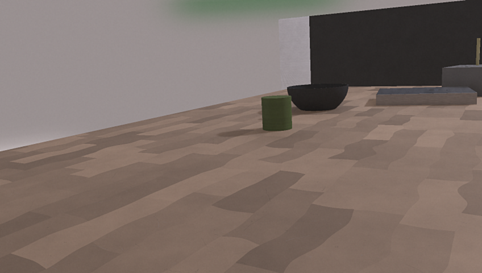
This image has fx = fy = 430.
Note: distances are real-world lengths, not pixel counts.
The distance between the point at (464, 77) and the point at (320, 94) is 0.397m.
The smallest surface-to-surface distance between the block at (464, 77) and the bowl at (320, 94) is 0.281m.
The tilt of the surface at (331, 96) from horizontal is 68°.
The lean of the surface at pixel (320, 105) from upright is 40°.
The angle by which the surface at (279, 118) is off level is 90°.
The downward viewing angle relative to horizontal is 11°.
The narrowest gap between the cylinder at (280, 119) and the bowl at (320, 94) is 0.166m.
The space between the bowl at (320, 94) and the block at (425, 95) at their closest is 0.065m.
